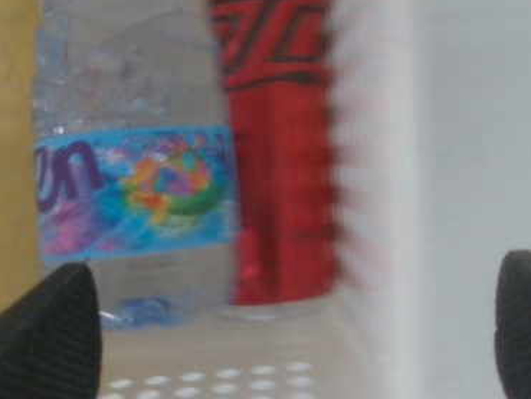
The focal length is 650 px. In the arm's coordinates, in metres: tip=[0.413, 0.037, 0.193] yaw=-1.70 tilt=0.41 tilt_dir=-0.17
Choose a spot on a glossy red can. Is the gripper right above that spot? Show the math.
Glossy red can: at (272, 111)
Spot straight below the gripper: (286, 225)
Error right in the picture ~ -0.003 m
Error up in the picture ~ 0.045 m
Picture right, in the arm's axes = (cos(yaw), sin(yaw)) = (cos(-1.70), sin(-1.70)) = (-0.129, -0.992)
Picture up, in the arm's axes = (-sin(yaw), cos(yaw)) = (0.992, -0.129)
Move = error right * picture right + error up * picture up = -0.003 * (-0.129, -0.992) + 0.045 * (0.992, -0.129) = (0.045, -0.003) m
Target = tip + move = (0.413, 0.037) + (0.045, -0.003) = (0.458, 0.034) m
Length of the move = sqrt(0.045**2 + (-0.003)**2) = 0.045 m
Lined up (within 0.02 m)? 0.045 >= 0.02, so no
